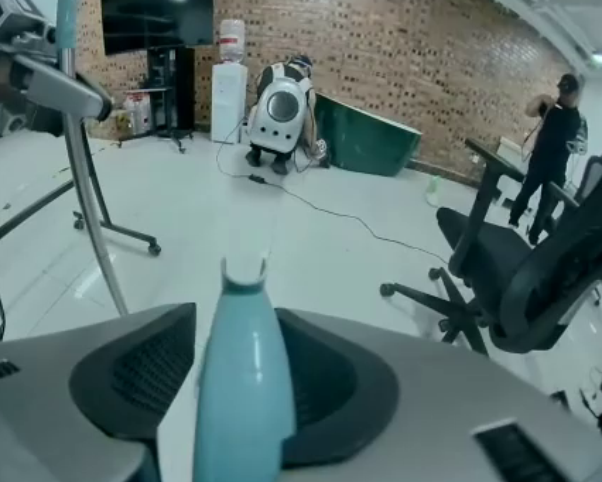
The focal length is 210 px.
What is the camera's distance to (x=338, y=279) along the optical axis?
41.25 inches

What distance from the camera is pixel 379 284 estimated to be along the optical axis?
1.087 metres

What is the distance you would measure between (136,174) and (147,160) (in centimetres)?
28.8

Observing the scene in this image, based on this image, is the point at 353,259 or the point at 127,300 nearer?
the point at 127,300

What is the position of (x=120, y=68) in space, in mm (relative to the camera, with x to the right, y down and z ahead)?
(-2209, -2252, 1535)

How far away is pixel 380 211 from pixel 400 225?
178 mm

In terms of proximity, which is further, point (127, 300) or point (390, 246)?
point (390, 246)

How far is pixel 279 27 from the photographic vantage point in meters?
1.565

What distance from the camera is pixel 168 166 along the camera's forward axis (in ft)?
4.736

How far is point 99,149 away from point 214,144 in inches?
50.37

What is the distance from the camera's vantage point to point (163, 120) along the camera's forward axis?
1.804 metres

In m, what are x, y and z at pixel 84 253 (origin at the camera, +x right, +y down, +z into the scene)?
(-0.995, 0.108, 0.678)

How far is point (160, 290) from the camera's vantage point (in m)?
0.729

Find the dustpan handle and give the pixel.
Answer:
[240,412]

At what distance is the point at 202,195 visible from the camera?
1258 mm

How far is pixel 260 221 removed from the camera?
122.0 centimetres

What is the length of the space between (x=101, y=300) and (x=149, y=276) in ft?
0.734

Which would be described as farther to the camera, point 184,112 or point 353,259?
point 184,112
